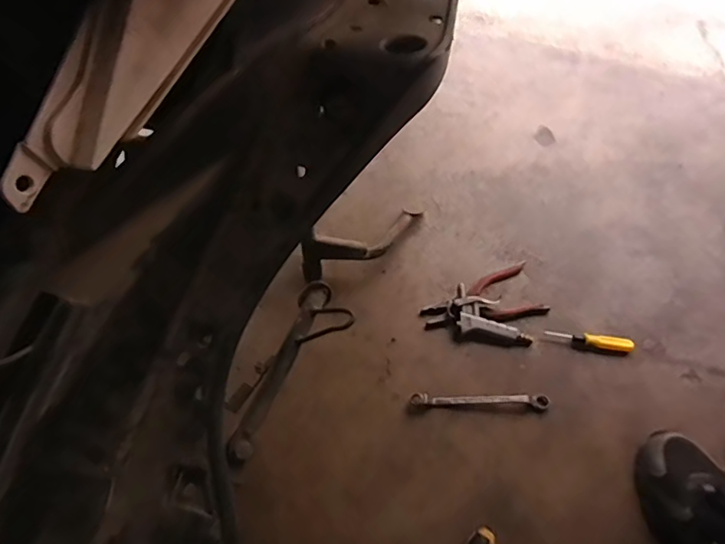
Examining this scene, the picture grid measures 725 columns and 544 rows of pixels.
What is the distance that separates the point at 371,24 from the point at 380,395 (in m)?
0.490

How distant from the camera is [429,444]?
2.271 feet

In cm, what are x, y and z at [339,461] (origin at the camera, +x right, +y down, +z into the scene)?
(-3.1, 25.7, 68.8)

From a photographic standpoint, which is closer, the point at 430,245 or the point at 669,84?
the point at 430,245

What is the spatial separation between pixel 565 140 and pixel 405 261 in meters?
0.442

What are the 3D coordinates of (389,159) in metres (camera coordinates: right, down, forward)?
(0.051, -0.211, 0.952)

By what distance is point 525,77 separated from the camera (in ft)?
3.542

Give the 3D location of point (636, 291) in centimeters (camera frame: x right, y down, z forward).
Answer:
(44.0, 3.1, 81.6)

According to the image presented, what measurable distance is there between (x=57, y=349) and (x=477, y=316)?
596mm

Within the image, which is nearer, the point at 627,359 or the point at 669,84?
the point at 627,359

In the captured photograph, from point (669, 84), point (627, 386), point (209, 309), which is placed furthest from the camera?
point (669, 84)

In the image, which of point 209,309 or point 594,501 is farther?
point 594,501

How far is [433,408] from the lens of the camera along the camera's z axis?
2.338 feet

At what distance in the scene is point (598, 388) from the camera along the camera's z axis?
0.738 metres

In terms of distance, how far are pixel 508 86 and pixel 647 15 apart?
56.8 centimetres

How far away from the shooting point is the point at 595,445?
697mm

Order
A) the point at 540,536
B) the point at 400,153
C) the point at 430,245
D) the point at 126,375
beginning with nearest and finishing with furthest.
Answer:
the point at 126,375, the point at 540,536, the point at 430,245, the point at 400,153

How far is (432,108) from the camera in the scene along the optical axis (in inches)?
39.71

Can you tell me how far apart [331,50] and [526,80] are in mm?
808

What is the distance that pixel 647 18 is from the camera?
1.293 m

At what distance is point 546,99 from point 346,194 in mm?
491

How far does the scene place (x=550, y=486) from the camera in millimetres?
667

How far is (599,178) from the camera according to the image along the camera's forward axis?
3.111 feet
